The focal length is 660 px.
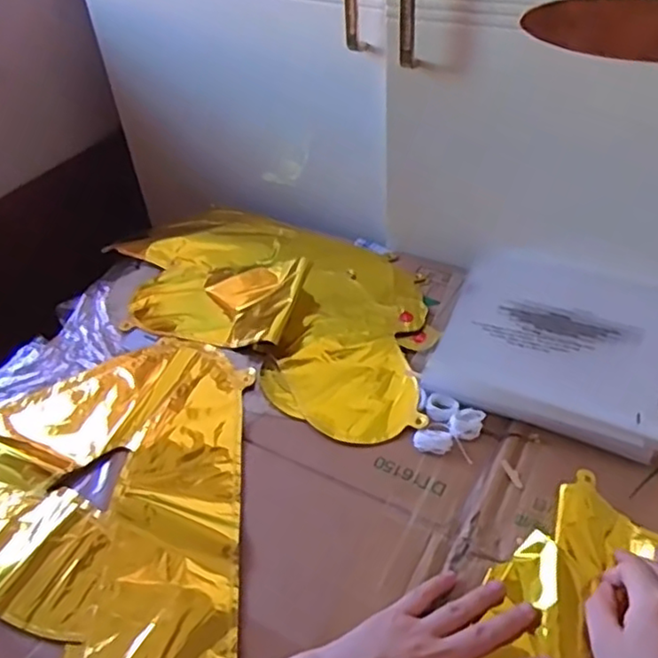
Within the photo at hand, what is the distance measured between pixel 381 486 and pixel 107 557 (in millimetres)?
226

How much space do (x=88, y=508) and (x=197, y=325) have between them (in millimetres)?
230

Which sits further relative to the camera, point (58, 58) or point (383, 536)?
point (58, 58)

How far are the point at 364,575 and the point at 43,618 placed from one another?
240 millimetres

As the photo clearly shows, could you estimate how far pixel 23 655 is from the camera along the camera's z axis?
1.538ft

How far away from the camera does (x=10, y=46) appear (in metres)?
0.952

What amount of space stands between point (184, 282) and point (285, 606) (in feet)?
1.353

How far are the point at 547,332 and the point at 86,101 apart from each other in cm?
89.0

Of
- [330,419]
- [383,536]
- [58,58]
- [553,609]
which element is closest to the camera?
[553,609]

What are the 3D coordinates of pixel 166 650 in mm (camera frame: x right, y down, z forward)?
(-114, 224, 455)

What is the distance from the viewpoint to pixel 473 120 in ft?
2.191

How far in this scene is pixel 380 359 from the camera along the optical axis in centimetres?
65.3

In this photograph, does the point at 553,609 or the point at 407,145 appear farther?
the point at 407,145

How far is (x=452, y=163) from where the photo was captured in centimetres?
70.4

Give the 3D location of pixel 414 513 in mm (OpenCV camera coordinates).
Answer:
(69, 149, 532)

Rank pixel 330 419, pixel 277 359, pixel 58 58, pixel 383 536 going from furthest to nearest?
1. pixel 58 58
2. pixel 277 359
3. pixel 330 419
4. pixel 383 536

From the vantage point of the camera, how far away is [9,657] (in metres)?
0.468

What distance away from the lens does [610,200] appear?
0.661 metres

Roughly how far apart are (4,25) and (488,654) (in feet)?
3.267

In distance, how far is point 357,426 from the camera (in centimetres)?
59.9

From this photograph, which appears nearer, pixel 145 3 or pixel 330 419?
pixel 330 419

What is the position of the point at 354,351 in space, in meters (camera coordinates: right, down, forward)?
(0.025, 0.023, 0.662)

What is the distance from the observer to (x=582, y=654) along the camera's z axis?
44.2 centimetres
